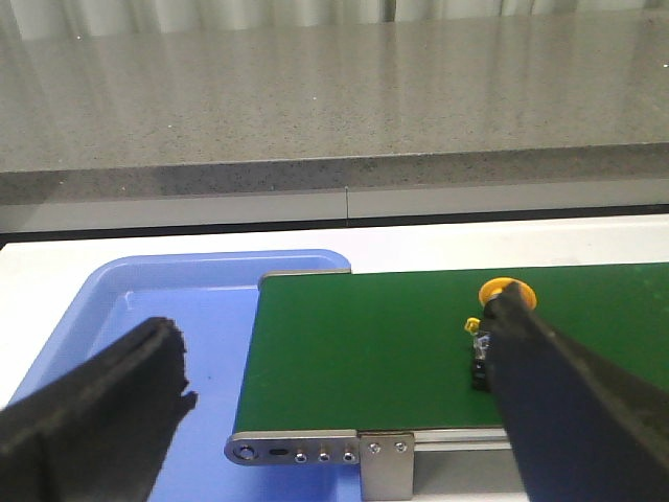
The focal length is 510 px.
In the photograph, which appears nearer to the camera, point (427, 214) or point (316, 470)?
point (316, 470)

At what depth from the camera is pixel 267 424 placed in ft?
1.034

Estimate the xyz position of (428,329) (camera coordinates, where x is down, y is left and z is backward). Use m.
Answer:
(0.073, -0.067, -0.375)

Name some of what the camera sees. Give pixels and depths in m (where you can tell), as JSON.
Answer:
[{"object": "button", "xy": [502, 289]}, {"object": "blue tray", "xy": [158, 303], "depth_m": 0.514}]

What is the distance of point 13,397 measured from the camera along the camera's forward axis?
384mm

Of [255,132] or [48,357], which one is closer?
[48,357]

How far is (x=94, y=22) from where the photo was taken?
104.1 cm

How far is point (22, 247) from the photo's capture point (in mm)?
602

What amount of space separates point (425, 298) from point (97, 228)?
16.08 inches

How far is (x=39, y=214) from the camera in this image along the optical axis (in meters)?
0.594

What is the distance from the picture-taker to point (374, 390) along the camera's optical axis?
333 mm

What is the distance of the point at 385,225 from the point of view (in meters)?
0.615

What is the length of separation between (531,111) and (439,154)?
0.169 meters

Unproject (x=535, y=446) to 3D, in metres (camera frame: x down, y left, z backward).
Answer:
(0.039, -0.036, -0.093)

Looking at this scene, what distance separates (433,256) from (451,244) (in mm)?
33

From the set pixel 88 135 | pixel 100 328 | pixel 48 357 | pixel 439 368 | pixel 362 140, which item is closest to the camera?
pixel 439 368

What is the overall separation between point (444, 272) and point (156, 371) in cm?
35.5

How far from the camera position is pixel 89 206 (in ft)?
1.933
